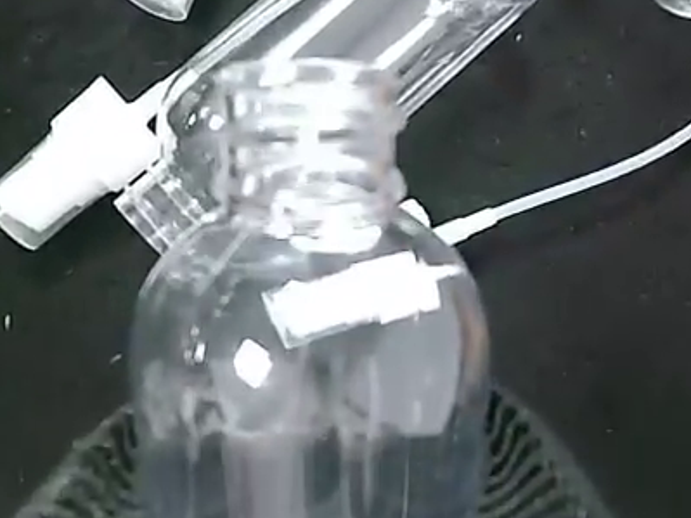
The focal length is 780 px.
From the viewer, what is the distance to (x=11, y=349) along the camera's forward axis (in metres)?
0.191

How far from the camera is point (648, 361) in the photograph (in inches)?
7.69

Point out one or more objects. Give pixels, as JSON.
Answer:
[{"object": "capless bottle", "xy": [314, 333]}]

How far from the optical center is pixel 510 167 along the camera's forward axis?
0.202 m

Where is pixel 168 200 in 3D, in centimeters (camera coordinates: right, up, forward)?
(-4.1, 1.4, 18.6)

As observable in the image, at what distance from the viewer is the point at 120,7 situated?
0.674 feet

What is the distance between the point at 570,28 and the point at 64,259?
14.2 centimetres

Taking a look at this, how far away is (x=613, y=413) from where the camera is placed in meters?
0.193

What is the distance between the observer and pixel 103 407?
0.189 meters

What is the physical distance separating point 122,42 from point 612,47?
0.416 ft

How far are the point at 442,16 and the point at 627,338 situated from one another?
9.3cm

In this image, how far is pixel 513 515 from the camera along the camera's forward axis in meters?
0.096

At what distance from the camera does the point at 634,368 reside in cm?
19.5

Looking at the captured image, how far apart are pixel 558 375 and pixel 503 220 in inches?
1.64

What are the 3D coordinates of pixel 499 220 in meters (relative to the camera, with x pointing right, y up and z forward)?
(0.040, 0.010, 0.199)
